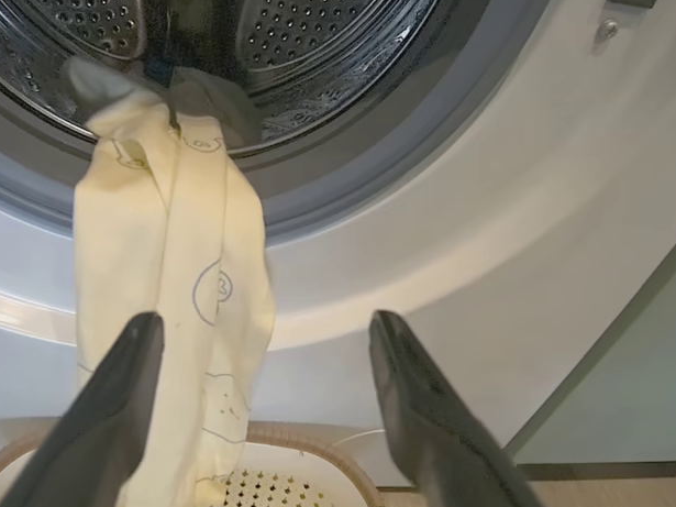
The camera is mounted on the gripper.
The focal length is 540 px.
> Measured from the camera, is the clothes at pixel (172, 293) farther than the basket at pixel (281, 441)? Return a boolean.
false
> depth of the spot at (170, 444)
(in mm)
Somewhere near 338 mm.
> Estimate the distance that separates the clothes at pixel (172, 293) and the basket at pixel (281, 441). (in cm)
Best guess: 17.7 cm.
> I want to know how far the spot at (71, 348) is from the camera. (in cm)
33.0 cm.
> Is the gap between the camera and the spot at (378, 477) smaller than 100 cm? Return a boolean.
true
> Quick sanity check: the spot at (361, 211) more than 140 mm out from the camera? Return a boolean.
true
